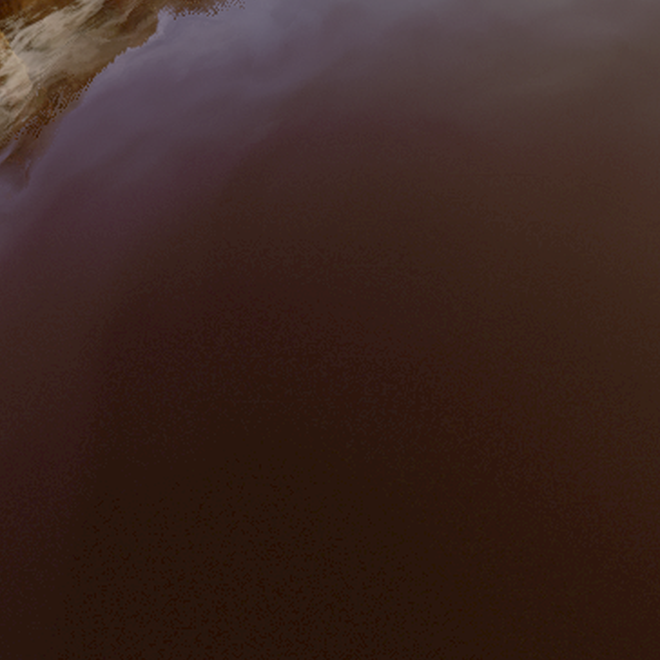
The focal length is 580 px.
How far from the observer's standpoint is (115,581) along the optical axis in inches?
96.1

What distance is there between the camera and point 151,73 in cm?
626

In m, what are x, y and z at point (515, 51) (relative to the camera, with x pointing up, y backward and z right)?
(2.13, -4.58, 1.38)

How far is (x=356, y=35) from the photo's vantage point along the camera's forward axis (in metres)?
5.52

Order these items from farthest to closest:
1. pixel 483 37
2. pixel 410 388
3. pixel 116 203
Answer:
1. pixel 483 37
2. pixel 116 203
3. pixel 410 388

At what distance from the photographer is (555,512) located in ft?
7.56

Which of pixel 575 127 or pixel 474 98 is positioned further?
pixel 474 98

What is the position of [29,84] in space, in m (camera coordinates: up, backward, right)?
(2.75, -5.96, -3.36)

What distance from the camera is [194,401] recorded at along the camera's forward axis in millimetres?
3000

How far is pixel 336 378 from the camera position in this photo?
9.55ft

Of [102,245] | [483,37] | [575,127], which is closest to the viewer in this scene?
[575,127]

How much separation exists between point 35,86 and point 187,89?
87.1 inches

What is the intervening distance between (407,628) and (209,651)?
74cm

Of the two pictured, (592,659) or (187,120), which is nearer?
(592,659)

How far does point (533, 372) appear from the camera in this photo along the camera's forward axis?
8.90 ft

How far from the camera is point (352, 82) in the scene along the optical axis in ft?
16.1

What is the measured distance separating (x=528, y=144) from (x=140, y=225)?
272 cm

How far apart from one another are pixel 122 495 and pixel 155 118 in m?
4.03

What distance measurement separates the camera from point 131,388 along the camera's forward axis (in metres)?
3.15

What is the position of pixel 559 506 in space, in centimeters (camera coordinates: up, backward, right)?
(-65, -232, 82)

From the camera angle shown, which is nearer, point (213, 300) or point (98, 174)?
point (213, 300)

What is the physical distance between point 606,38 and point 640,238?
2.12m

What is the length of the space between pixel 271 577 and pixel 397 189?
248 centimetres
